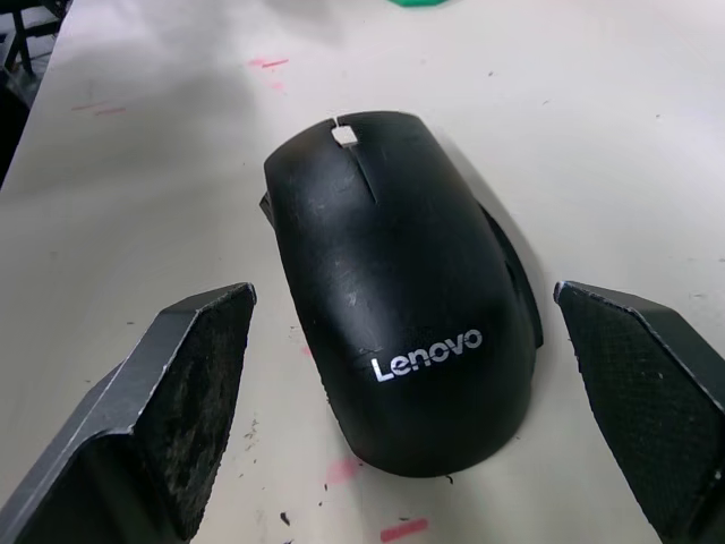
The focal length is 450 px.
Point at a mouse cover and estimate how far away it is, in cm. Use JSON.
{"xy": [391, 299], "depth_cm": 11.5}
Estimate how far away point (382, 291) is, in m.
0.117
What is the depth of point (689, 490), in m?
0.062
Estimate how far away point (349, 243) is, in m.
0.127
